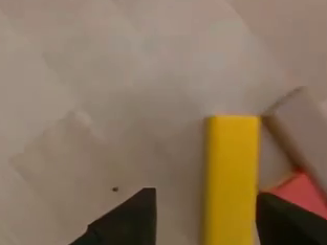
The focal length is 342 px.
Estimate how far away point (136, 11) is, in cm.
17.0
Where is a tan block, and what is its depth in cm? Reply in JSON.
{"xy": [324, 157], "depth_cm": 16.4}
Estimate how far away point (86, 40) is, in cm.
17.0
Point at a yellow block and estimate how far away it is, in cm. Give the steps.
Pixel: (230, 184)
Edges: (203, 188), (257, 190)
Size in pixels = sqrt((257 - 203)^2 + (190 - 188)^2) = 54 px
True size: about 2.6 cm
Distance = focal length * true size / size in pixels = 342 * 2.6 / 54 = 16.5 cm
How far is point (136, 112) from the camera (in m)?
0.172
